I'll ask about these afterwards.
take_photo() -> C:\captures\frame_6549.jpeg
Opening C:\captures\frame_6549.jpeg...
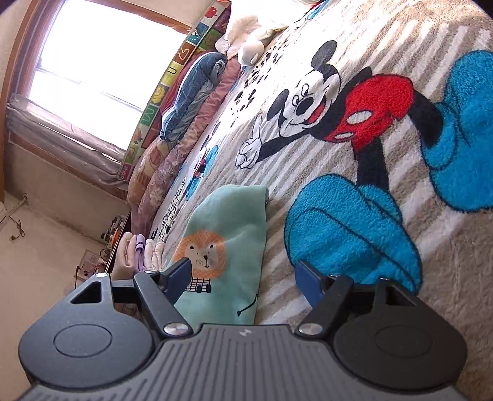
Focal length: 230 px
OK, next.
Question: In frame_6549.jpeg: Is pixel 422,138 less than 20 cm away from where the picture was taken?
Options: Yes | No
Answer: Yes

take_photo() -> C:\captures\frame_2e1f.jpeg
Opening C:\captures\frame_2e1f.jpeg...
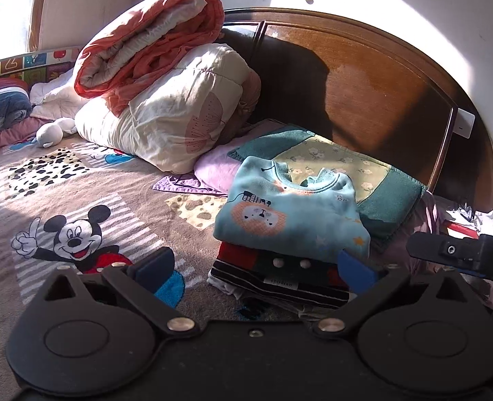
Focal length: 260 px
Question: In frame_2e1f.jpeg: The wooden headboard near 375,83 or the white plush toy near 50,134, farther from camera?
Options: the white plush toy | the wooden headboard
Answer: the white plush toy

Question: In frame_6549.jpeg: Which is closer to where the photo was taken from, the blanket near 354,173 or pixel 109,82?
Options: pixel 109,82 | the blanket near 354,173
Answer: the blanket near 354,173

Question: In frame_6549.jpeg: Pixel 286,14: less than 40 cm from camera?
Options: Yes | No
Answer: No

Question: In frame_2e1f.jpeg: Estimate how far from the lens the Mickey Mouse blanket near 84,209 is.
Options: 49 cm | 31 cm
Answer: 49 cm

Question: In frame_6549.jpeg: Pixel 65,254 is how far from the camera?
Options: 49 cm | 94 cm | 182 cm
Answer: 182 cm

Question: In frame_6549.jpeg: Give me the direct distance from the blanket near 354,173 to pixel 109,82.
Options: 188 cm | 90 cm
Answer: 188 cm

